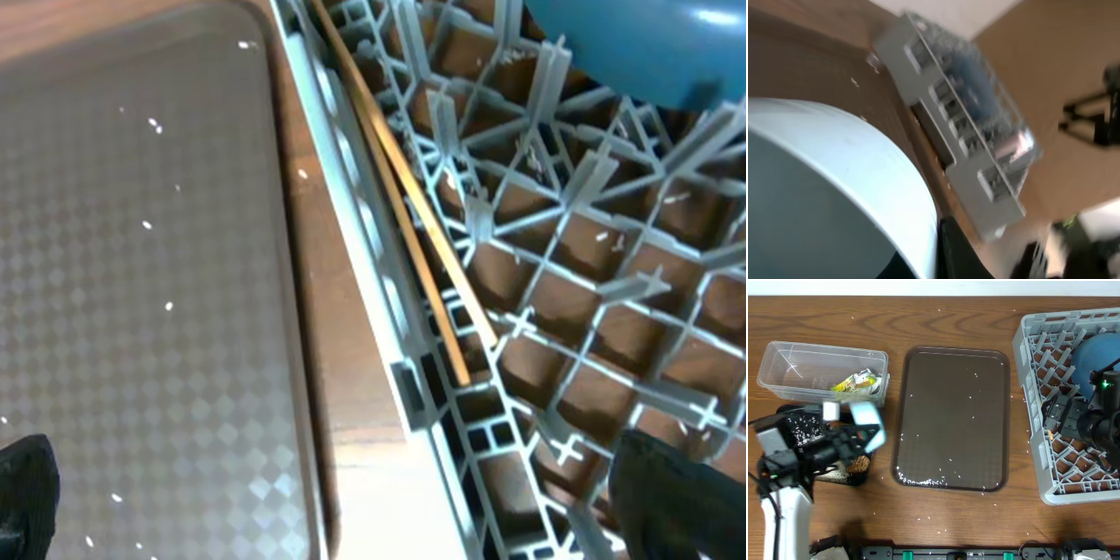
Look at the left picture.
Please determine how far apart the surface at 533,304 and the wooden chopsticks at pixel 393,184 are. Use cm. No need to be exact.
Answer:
11 cm.
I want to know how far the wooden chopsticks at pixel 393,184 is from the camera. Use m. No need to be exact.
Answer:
0.31 m.
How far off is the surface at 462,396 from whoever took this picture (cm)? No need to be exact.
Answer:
31 cm.
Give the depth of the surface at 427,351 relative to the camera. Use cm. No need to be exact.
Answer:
28 cm.
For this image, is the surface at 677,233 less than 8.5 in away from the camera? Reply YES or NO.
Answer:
NO.
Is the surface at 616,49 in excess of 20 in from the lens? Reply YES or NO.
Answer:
NO.
